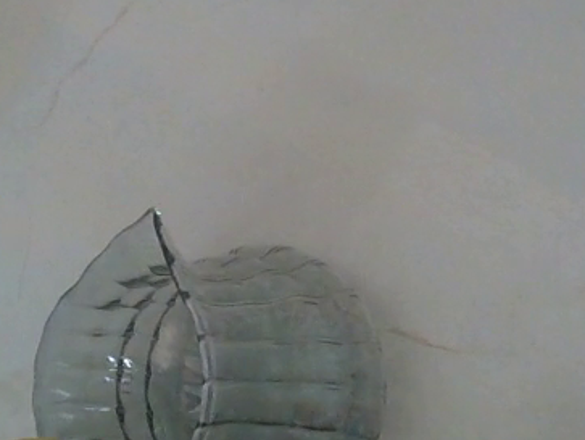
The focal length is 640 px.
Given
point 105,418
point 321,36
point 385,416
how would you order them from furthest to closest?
point 321,36 → point 385,416 → point 105,418

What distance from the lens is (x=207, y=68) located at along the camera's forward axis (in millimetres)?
328

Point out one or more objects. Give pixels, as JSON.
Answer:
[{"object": "ribbed glass pitcher", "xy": [226, 389]}]

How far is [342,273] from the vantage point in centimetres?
26.2

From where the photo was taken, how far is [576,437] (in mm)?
206

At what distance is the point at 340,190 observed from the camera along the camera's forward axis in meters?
0.270

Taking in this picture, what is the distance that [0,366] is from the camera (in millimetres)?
368

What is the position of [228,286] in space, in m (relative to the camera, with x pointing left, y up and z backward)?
(0.021, -0.022, -0.205)

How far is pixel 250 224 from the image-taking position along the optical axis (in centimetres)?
29.2

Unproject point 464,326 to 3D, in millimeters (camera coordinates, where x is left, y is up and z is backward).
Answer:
(-62, -39, -232)

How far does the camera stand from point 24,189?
0.391 meters

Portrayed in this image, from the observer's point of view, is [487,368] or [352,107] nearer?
[487,368]

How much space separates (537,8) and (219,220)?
16.0 centimetres

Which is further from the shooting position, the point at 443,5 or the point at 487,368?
the point at 443,5

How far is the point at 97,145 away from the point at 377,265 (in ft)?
0.629

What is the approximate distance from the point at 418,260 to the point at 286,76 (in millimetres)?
111

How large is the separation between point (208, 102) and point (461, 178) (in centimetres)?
13.9

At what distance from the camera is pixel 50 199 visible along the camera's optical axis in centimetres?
37.5
